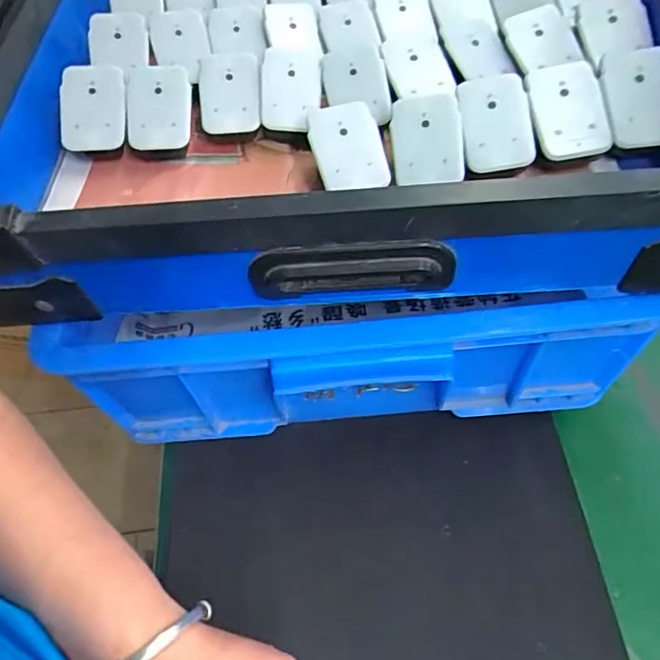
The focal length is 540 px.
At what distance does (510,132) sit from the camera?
35.1 cm

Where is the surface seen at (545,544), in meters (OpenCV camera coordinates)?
(0.153, 0.152, 0.383)

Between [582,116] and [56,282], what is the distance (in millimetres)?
334

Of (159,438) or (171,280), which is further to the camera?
(159,438)

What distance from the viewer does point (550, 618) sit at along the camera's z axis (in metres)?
0.356

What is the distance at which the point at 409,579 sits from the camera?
380mm

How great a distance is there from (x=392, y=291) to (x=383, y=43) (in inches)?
8.60

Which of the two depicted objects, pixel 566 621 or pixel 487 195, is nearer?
pixel 487 195

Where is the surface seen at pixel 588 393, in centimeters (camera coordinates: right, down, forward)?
(19.8, 4.9, 41.4)

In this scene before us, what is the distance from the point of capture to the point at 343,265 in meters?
0.278

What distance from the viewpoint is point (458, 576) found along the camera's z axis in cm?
37.5

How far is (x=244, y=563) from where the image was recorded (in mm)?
387

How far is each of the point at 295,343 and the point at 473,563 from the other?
8.13 inches

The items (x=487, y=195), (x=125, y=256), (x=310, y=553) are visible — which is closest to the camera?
(x=487, y=195)

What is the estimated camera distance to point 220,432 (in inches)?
16.77

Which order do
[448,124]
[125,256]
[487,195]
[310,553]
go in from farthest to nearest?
[310,553], [448,124], [125,256], [487,195]

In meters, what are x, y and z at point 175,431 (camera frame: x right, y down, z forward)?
(-0.122, 0.080, 0.423)

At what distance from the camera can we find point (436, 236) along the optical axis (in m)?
0.265

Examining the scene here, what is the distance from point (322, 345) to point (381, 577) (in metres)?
0.185

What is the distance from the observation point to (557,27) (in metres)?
0.404

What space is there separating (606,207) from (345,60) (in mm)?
244

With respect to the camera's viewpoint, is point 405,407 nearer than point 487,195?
No

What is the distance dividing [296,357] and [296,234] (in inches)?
3.26
